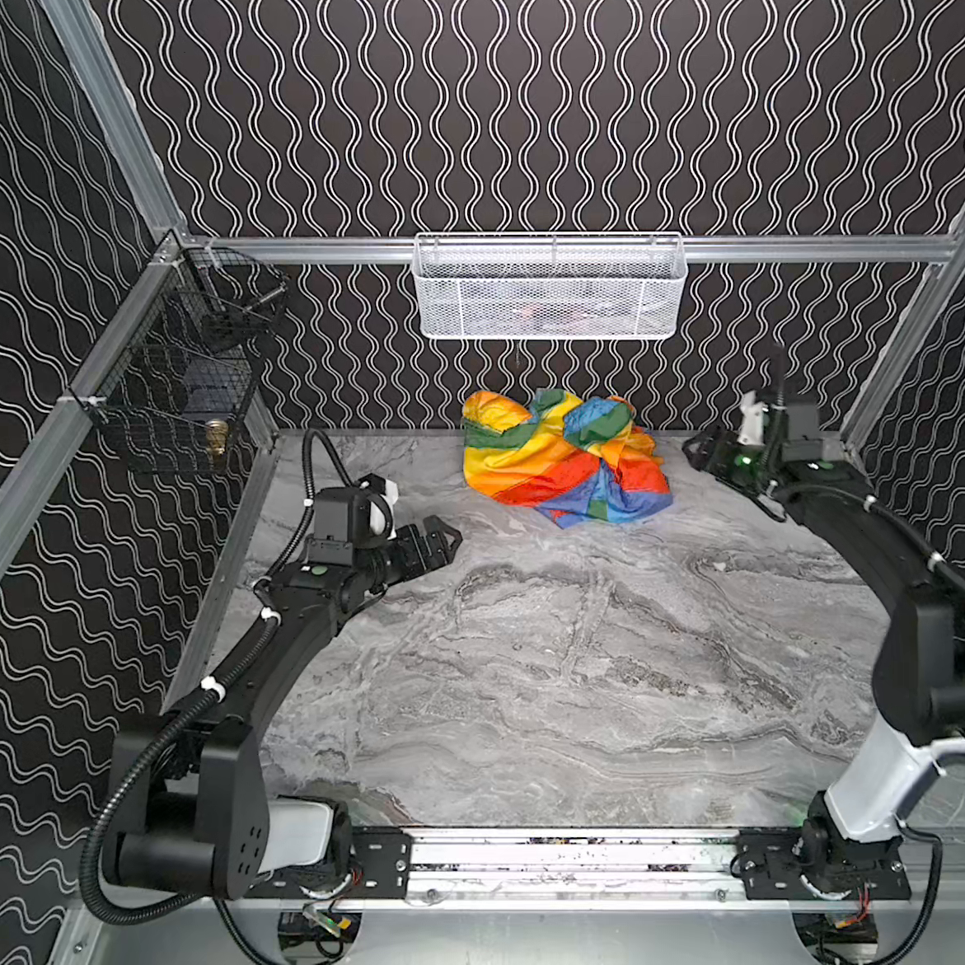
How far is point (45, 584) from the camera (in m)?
0.693
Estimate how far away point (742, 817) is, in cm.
79.6
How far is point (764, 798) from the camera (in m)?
0.810
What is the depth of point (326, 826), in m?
0.646
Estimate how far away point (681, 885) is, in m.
0.749
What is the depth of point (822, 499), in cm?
64.0
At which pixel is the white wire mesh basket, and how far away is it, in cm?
(544, 287), 61.6 cm
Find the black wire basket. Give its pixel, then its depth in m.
(170, 397), 0.945 m
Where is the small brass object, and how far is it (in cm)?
(215, 428), 82.7 cm
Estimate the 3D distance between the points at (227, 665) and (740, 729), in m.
0.683
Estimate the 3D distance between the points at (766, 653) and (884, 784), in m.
0.360
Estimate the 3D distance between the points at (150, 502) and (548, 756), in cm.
67.7
